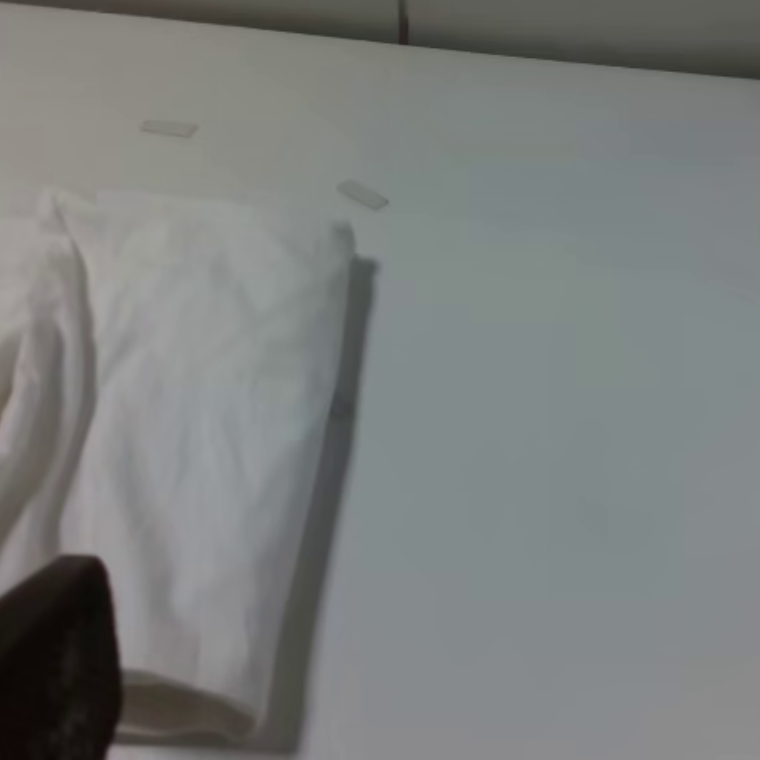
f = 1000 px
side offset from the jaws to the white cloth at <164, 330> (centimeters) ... left 13.1
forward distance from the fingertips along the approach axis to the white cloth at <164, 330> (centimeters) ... 30.1
